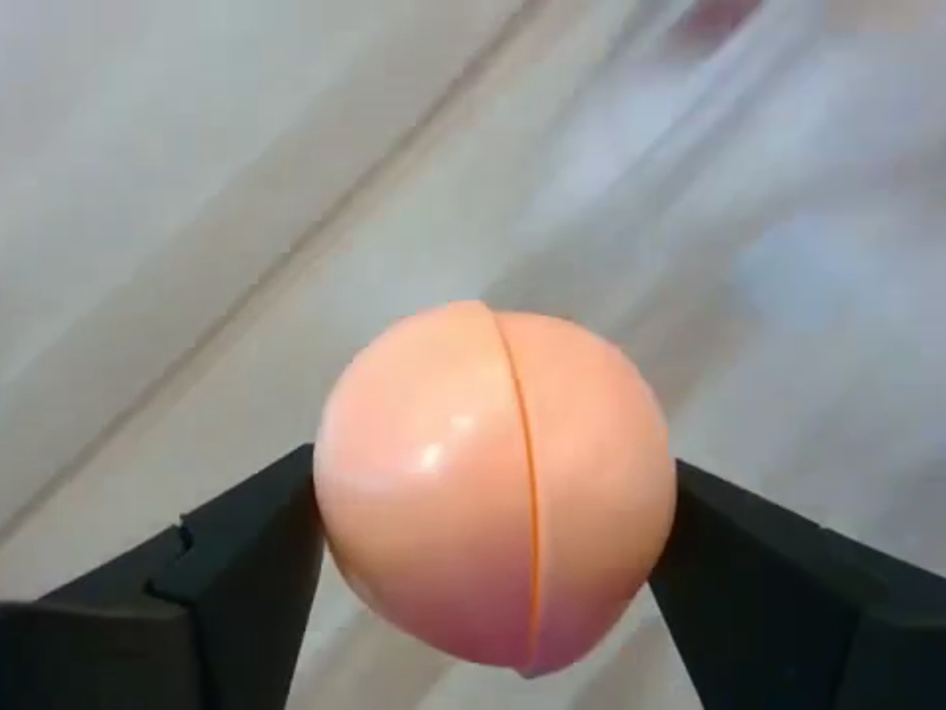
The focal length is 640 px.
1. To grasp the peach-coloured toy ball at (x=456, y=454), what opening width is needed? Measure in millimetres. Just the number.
49
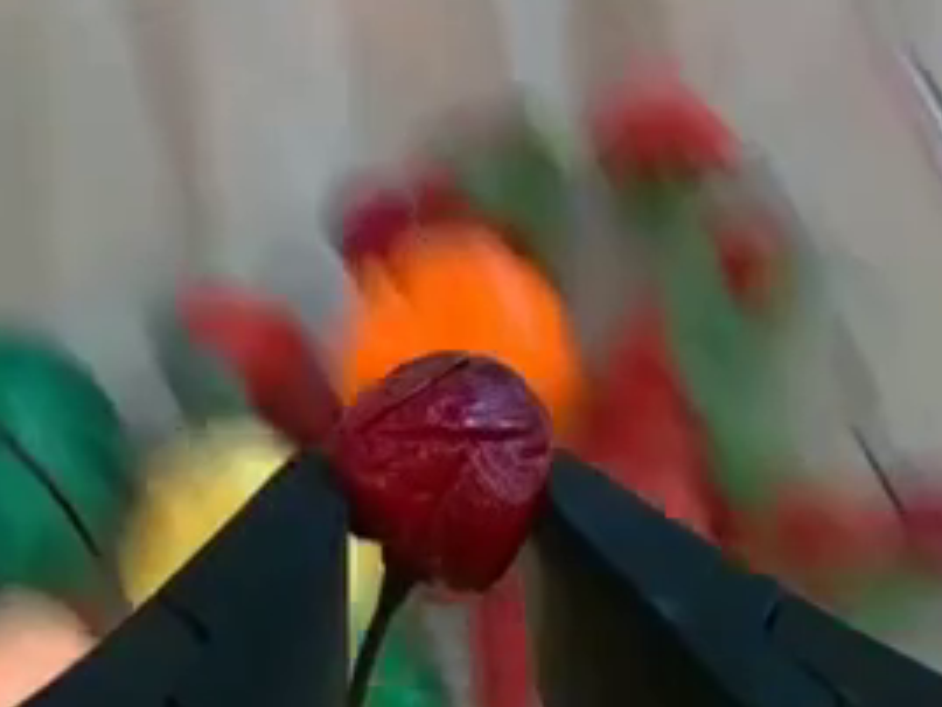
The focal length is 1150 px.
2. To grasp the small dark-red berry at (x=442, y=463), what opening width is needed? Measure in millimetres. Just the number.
19
